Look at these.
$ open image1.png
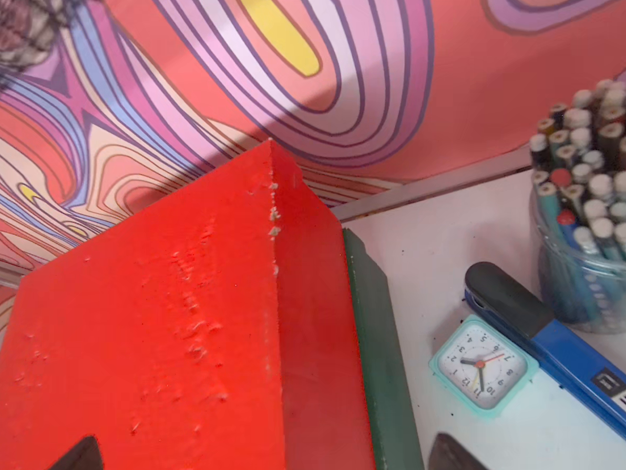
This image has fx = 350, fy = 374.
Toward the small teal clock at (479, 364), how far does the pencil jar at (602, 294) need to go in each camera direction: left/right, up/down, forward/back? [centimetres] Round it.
Left: 3 cm / down: 6 cm / forward: 8 cm
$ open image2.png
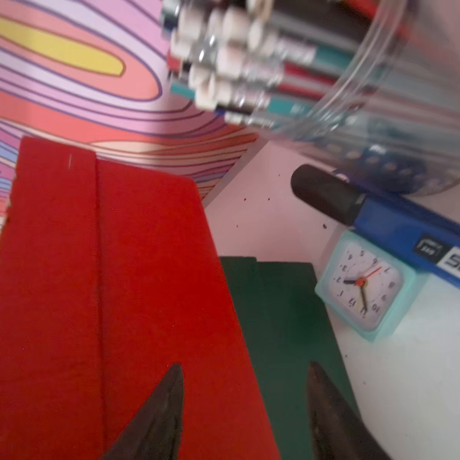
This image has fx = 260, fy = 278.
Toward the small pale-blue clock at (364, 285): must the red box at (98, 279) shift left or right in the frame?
Right
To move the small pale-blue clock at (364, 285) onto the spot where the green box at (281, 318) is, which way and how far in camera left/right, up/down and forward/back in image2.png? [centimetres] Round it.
Left: 6 cm / down: 3 cm / forward: 1 cm
